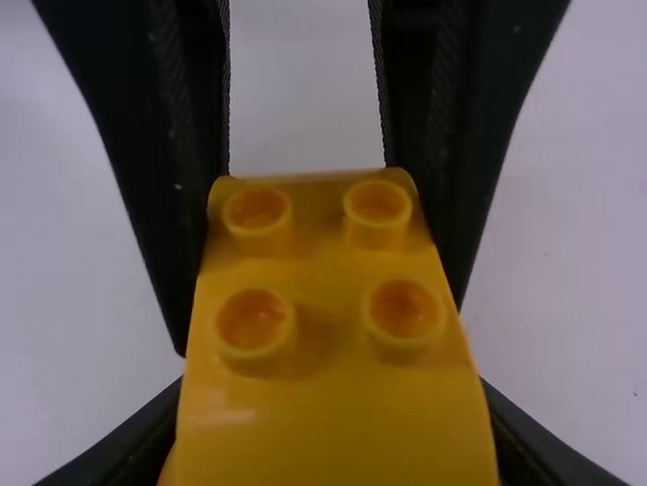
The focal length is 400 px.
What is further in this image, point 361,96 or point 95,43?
point 361,96

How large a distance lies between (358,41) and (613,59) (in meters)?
0.133

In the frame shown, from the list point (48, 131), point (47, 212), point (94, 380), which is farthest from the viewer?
point (48, 131)

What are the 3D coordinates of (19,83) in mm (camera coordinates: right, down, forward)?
(-144, -78, 186)

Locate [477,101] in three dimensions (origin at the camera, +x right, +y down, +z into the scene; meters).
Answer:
(0.020, -0.019, 0.052)

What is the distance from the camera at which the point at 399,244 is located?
6.2 cm

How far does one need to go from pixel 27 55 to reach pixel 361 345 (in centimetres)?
24.1

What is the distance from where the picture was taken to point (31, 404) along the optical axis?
102 millimetres

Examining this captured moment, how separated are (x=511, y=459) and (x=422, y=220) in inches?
1.63

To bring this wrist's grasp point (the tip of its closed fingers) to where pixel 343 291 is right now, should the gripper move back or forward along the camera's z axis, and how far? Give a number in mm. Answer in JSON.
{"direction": "back", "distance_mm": 36}

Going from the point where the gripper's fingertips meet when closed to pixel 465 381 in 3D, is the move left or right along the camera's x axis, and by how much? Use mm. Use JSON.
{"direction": "right", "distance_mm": 18}

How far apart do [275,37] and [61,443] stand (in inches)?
8.01

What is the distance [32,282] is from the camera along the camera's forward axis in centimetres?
12.3

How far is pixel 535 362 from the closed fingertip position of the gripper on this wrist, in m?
0.060

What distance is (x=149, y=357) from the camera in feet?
0.360

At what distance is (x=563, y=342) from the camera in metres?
0.113

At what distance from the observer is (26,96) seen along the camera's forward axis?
0.180m

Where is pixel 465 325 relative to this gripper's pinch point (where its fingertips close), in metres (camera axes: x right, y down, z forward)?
(0.041, -0.012, 0.021)

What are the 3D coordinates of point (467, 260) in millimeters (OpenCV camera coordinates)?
(24, 2, 66)

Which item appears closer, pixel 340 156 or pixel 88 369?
pixel 88 369

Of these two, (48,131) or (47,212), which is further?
(48,131)

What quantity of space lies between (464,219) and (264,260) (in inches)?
1.23

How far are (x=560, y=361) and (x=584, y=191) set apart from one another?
73 mm

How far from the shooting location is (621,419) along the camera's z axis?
0.101 metres

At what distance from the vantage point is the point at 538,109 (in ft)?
0.585

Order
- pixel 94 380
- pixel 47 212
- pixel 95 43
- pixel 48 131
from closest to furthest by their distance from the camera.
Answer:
pixel 95 43 < pixel 94 380 < pixel 47 212 < pixel 48 131

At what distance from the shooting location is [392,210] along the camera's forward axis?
0.214 feet
